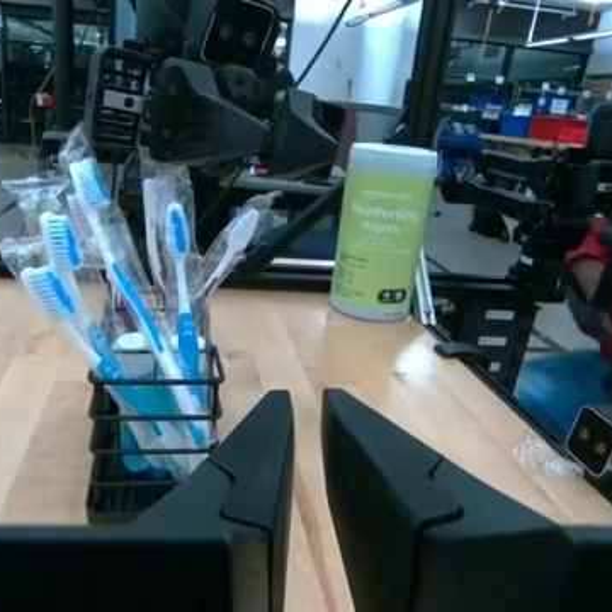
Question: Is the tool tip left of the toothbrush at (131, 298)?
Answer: no

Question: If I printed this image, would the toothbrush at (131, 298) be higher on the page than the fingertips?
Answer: Yes.

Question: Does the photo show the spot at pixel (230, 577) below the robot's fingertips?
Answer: Yes.

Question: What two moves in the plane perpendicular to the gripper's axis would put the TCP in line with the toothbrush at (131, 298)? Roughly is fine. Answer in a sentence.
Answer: To line the gripper up with the toothbrush at (131, 298) in its own frame, it should move 8 centimeters left and 4 centimeters down.

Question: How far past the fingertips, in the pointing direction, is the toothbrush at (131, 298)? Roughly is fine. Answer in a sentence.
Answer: Counting only the direction the gripper points, the toothbrush at (131, 298) is ahead of the jaw tips by 20 centimeters.

